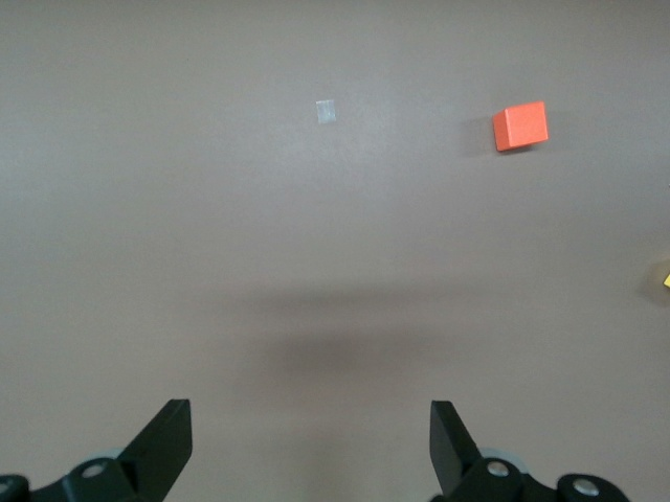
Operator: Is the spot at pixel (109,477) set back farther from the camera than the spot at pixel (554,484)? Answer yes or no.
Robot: No.
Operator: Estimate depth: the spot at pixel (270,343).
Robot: 609mm.
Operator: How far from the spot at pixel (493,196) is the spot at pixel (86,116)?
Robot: 585mm.
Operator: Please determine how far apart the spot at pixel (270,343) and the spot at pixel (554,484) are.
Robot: 494mm.
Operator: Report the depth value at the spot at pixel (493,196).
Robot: 568mm.
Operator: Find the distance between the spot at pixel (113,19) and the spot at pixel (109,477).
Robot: 638mm.
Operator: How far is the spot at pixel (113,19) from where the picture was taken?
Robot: 549mm.
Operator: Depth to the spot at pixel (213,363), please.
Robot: 616mm.
